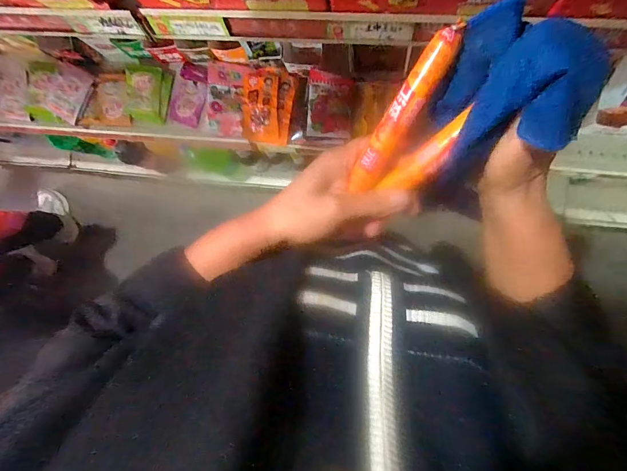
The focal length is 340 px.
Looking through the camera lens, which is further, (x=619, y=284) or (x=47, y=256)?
(x=47, y=256)

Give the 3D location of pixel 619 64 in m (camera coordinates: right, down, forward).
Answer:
(0.501, -0.280, 0.561)

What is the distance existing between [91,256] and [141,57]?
111.5 cm

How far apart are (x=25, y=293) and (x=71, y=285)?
0.156 m

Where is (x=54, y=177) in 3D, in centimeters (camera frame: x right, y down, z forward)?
(-109.8, -24.4, 145.0)

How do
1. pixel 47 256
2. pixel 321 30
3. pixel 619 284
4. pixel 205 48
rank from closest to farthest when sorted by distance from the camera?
1. pixel 321 30
2. pixel 205 48
3. pixel 619 284
4. pixel 47 256

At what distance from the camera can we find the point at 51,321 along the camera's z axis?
1.508 m

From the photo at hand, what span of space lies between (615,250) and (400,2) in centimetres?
141.2

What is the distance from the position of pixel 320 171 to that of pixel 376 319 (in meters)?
0.116

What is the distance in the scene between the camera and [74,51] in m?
0.766

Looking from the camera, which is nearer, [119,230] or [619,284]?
[619,284]

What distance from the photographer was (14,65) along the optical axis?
0.852m

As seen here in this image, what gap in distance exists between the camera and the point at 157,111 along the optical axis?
2.546ft

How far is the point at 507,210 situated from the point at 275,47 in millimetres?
612

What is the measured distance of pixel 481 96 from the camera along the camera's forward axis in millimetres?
226

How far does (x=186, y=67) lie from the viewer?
77.0 centimetres

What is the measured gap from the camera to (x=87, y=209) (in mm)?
1530

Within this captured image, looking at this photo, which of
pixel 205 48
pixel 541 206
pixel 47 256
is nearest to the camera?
pixel 541 206

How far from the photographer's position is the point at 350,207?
0.259m

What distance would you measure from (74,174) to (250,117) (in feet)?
3.884

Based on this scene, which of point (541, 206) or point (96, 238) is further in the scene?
point (96, 238)

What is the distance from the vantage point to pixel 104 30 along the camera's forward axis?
1.310ft

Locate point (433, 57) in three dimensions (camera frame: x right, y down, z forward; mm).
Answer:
(80, -118, 228)
